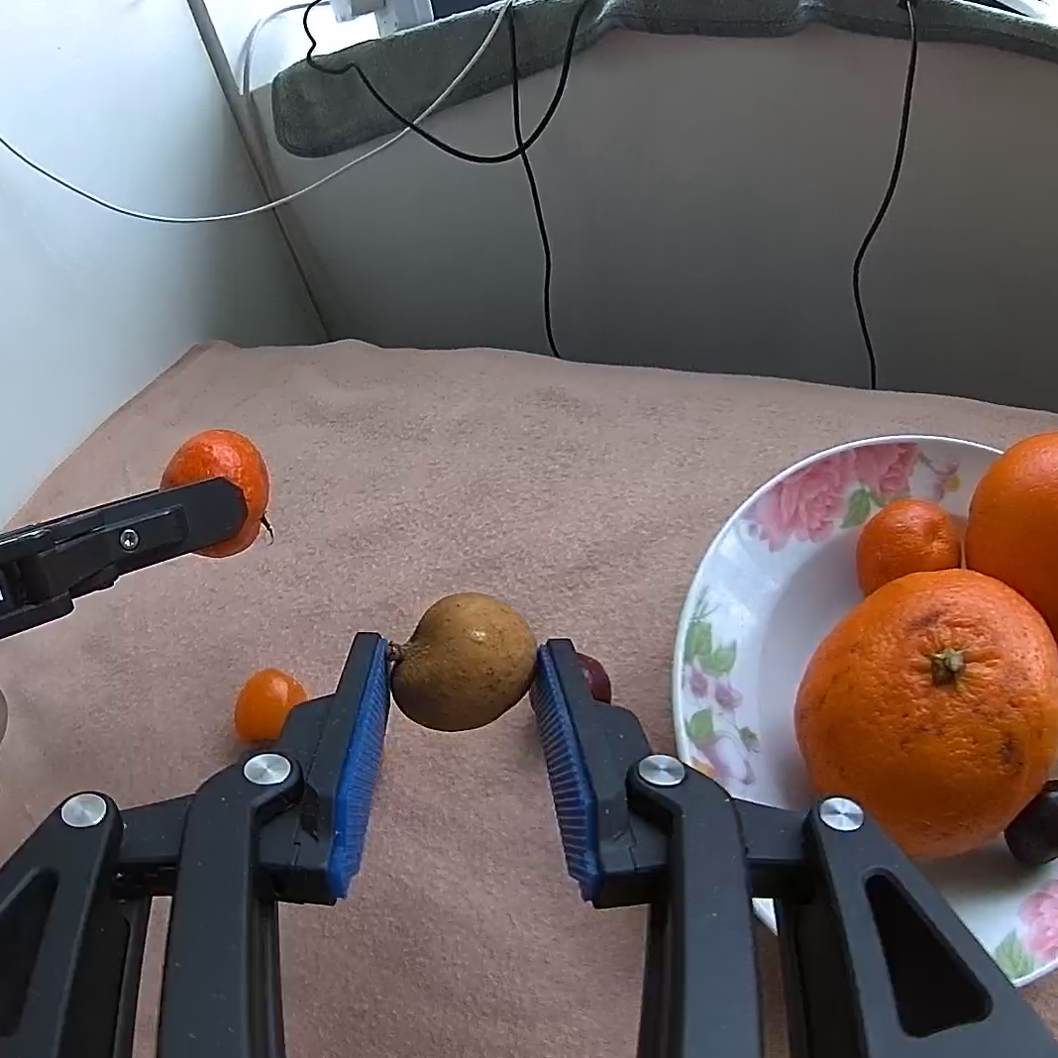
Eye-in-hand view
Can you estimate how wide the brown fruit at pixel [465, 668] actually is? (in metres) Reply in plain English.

To grasp the brown fruit at pixel [465, 668], the gripper must open about 0.026 m.

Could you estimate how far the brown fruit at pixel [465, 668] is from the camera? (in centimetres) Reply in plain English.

The distance between the lens and the brown fruit at pixel [465, 668] is 12.0 cm.

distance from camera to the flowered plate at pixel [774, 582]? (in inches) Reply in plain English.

The distance from the camera to the flowered plate at pixel [774, 582] is 6.5 in.

